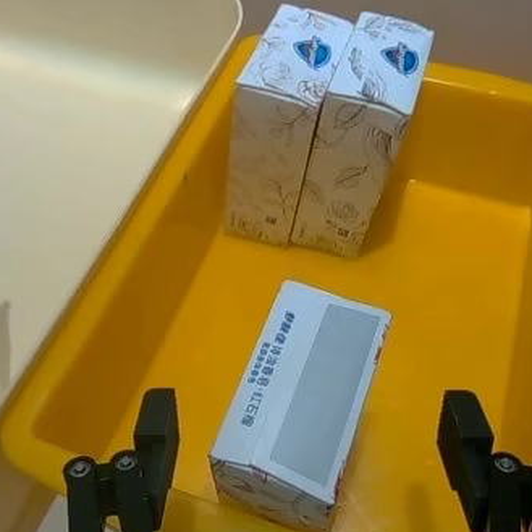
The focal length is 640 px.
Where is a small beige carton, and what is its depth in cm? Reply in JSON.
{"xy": [374, 88], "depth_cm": 25.1}
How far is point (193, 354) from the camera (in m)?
0.298
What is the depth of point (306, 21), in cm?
27.7
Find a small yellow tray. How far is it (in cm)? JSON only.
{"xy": [479, 249], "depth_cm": 33.4}
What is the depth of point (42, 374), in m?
0.214
